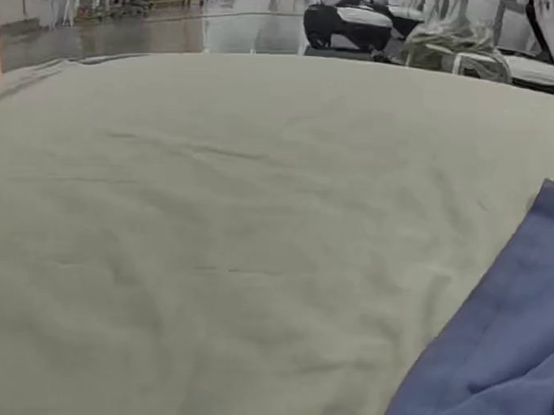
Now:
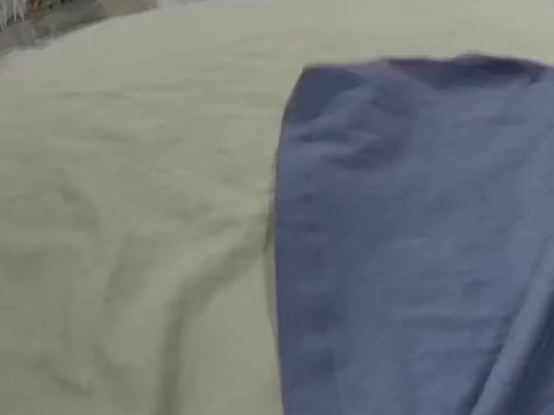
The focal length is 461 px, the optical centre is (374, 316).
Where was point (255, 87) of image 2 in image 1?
[335, 177]
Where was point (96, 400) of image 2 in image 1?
out of view
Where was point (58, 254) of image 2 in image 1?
[110, 352]
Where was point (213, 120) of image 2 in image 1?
[293, 210]
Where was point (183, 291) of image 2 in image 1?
out of view
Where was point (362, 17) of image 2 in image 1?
[433, 108]
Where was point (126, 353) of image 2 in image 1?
out of view
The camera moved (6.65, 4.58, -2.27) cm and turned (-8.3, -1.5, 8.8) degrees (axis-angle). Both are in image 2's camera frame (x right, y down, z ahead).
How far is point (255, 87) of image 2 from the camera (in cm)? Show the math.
Match in image 1: (335, 177)
Lens distortion: too large to triangulate
Estimated depth ≈ 39.7 cm
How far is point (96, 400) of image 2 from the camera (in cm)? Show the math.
Match in image 1: out of view, so can't triangulate
Estimated depth ≈ 17.8 cm
